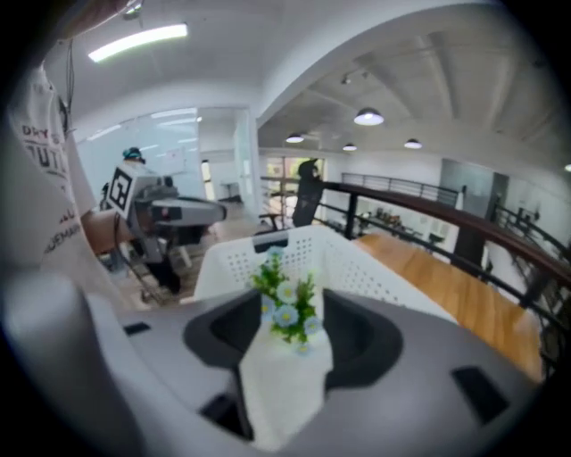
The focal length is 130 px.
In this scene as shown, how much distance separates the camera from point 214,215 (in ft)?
0.574

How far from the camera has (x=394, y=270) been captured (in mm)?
425

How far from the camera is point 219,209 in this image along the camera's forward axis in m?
0.176

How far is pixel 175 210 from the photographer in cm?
15.0

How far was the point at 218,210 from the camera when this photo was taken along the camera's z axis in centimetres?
17.5

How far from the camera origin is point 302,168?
1.103 metres

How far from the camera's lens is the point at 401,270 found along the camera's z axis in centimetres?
41.6

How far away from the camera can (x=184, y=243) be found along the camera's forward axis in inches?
8.22

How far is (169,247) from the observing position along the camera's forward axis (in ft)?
0.598
